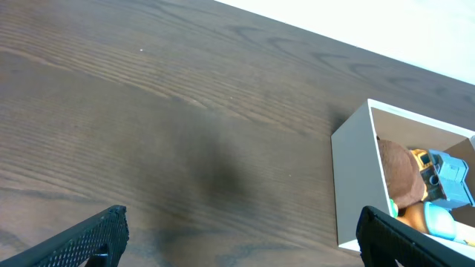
[request] Should the end effector go left or right so it's aligned with the brown plush toy at x=404, y=182? Return JSON.
[reply] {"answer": "right"}
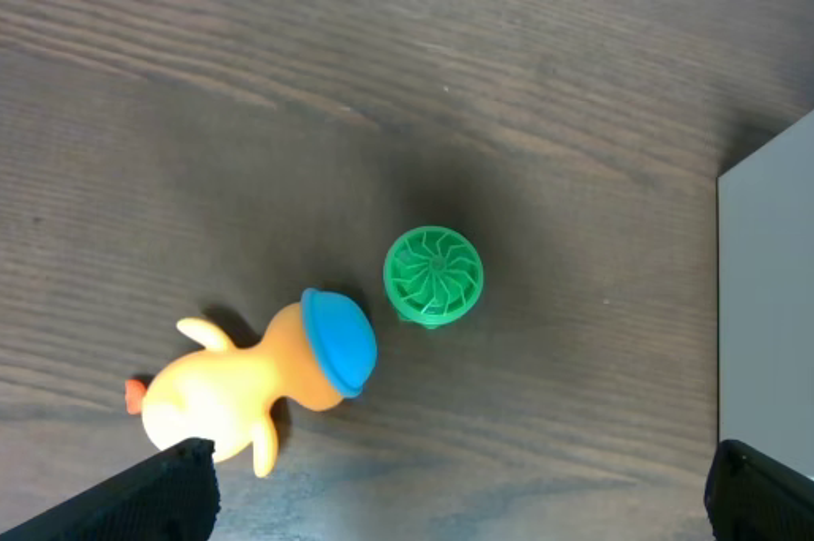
[request] Should the end effector go left or right so it's aligned with the blue cap at x=341, y=332? Return JSON.
[reply] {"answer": "left"}
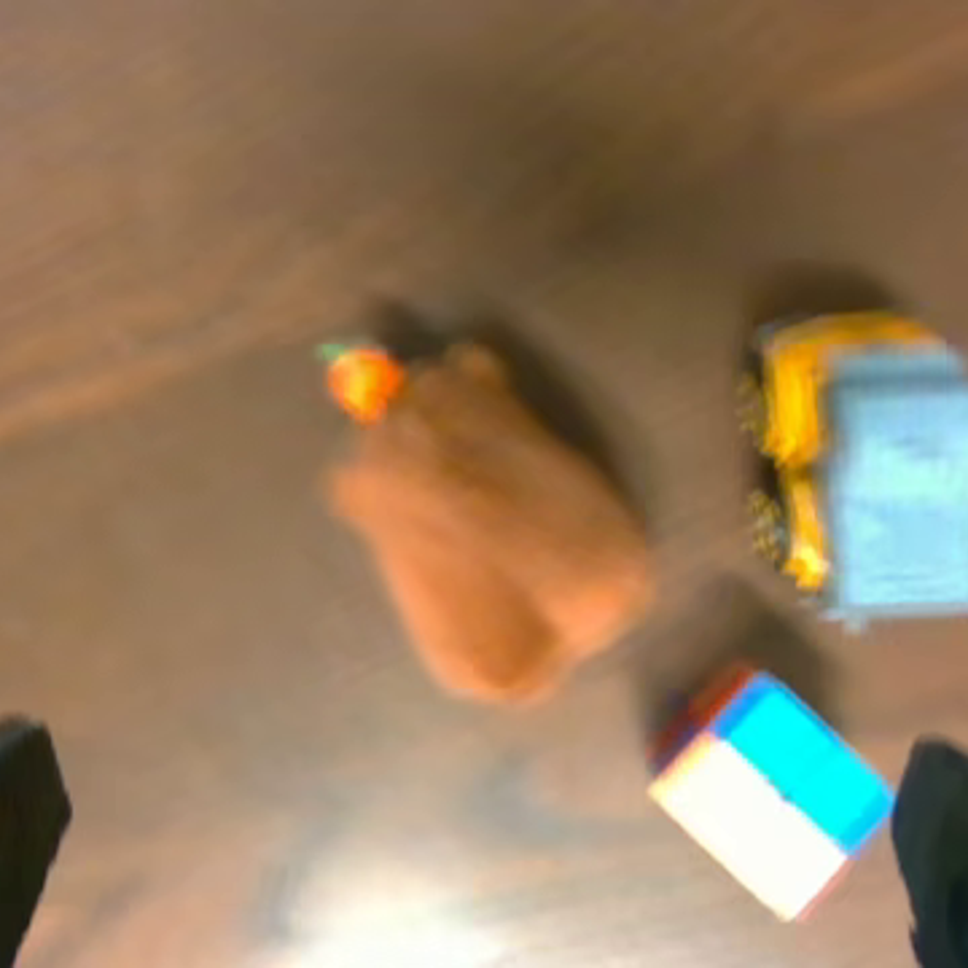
[request] Should the end effector go left or right so it's aligned with the multicoloured cube at x=770, y=789? Return JSON.
[reply] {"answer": "right"}
